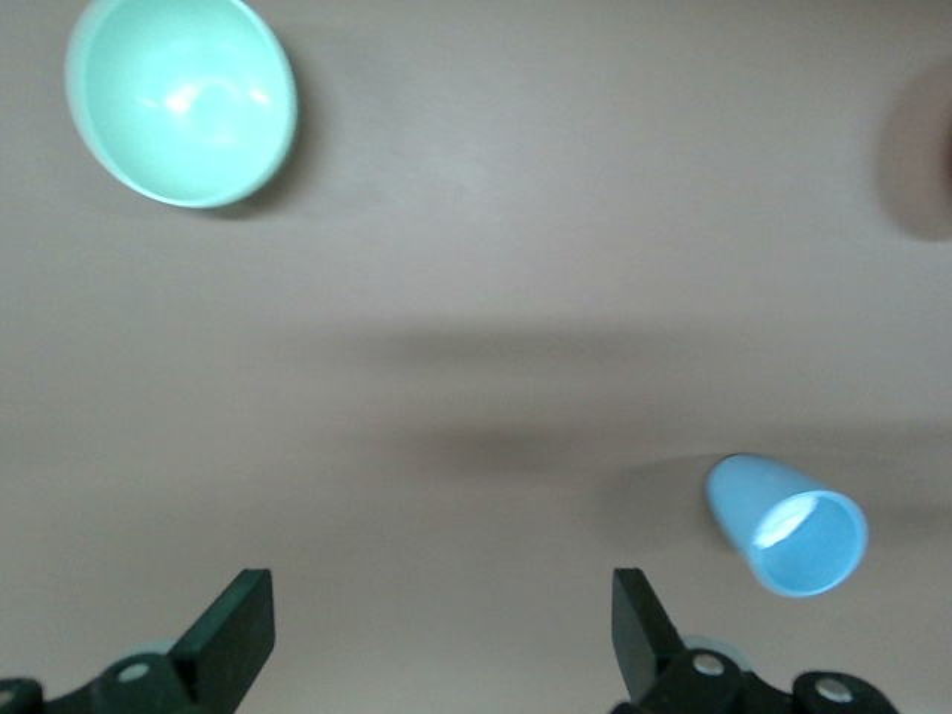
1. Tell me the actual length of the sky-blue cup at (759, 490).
4.6in.
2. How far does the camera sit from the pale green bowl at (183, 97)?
15.7in.
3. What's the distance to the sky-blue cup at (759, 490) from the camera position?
16.1in.
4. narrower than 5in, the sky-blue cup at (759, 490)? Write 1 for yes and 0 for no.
1
